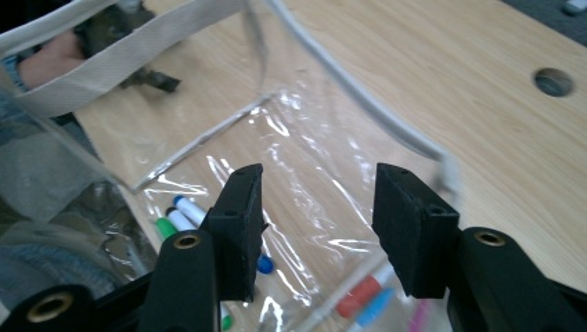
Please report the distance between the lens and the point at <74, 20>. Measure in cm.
approximately 18.4 cm
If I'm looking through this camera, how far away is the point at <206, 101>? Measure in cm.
approximately 40.7 cm
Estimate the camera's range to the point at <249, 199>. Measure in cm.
approximately 7.9 cm
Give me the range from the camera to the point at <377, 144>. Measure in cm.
approximately 36.5 cm
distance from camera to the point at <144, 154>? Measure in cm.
approximately 37.5 cm
